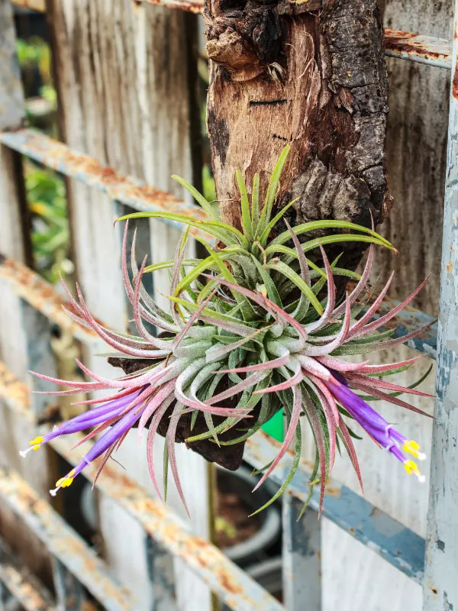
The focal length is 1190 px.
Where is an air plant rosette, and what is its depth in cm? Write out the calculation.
Position in the image: (246, 348)
Opposite edges: (53, 394), (423, 284)
Span in the image = √((423 − 53)² + (394 − 284)²) = 386 px
Physical span ≈ 15.3 cm
Depth = focal length × physical span / span in the image = 1190 × 15.3 / 386 = 47.2 cm
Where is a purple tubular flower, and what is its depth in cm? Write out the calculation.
Position in the image: (85, 421)
Opposite edges: (20, 453), (142, 389)
Span in the image = √((142 − 20)² + (453 − 389)²) = 138 px
Physical span ≈ 5.5 cm
Depth = focal length × physical span / span in the image = 1190 × 5.5 / 138 = 47.4 cm
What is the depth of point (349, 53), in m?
0.467
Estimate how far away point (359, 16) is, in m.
0.464
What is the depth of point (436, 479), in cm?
50.3
